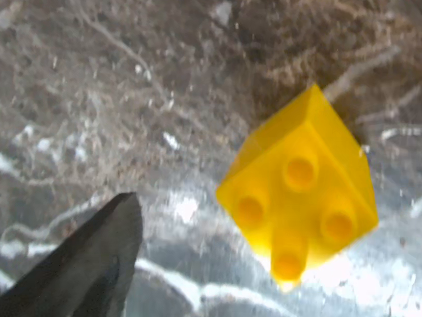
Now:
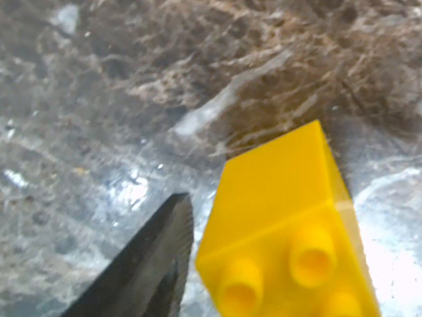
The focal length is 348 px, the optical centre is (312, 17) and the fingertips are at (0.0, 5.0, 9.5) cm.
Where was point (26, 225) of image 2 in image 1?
[175, 181]
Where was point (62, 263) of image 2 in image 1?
[200, 217]
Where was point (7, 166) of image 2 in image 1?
[166, 129]
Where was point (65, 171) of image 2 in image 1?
[209, 138]
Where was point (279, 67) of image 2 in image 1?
[388, 60]
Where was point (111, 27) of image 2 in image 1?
[255, 20]
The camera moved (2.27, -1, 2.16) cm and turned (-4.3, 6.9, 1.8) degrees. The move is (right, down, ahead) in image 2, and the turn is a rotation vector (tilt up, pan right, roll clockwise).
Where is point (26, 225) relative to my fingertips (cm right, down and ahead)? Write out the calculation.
Match in image 1: (175, 181)
Lens distortion: small
With the camera's turn undone = (175, 181) rotated by (4.3, -6.9, -1.8) degrees = (135, 163)
Parallax in x = 135 − 26 = 109 px
Pixels from centre = 135 − 312 = -177 px
Depth = (focal length × move right − pixels from centre × move ahead) ÷ parallax = (348 × 2.27 − (-177) × 2.16) ÷ 109 = (789.96 − (-382.32)) ÷ 109 = 1172.28 ÷ 109 = 10.8 cm
Right of the camera ≈ -8.9 cm
Down from the camera ≈ 6.1 cm
From the fingertips = (right, down, depth) − fingertips = (-8.9, 6.1, 10.8) − (0.0, 5.0, 9.5) = (-8.9, 1.1, 1.3) cm
Between the fingers? no
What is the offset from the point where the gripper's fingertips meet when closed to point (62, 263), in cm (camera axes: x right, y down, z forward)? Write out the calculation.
Match in image 1: (200, 217)
Lens distortion: small
With the camera's turn undone = (200, 217) rotated by (4.3, -6.9, -1.8) degrees = (163, 196)
Parallax in x = 163 − 62 = 101 px
Pixels from centre = 163 − 312 = -149 px
Depth = (focal length × move right − pixels from centre × move ahead) ÷ parallax = (348 × 2.27 − (-149) × 2.16) ÷ 101 = (789.96 − (-321.84)) ÷ 101 = 1111.8 ÷ 101 = 11.0 cm
Right of the camera ≈ -7.9 cm
Down from the camera ≈ 7.3 cm
From the fingertips = (right, down, depth) − fingertips = (-7.9, 7.3, 11.0) − (0.0, 5.0, 9.5) = (-7.9, 2.3, 1.5) cm
Between the fingers? no
